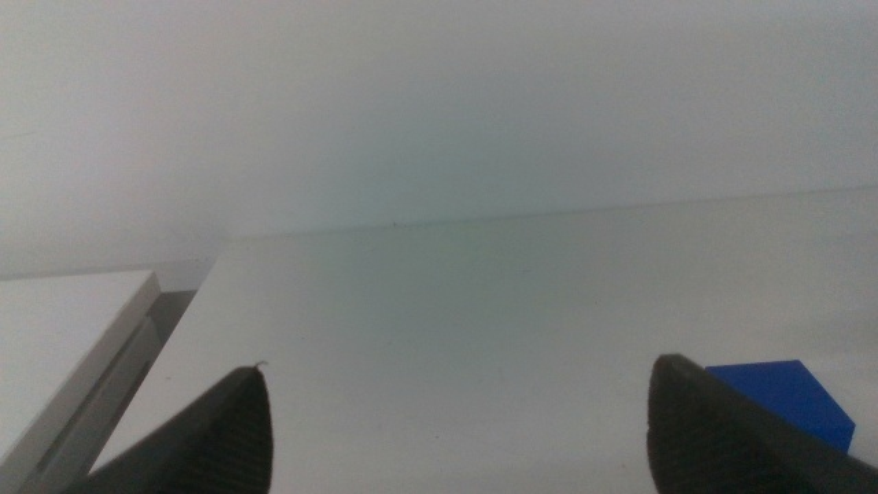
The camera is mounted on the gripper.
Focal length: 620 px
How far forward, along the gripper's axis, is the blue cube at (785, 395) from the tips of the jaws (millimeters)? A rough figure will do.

152 mm

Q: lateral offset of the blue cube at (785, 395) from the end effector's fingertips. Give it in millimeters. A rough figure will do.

Right: 163 mm

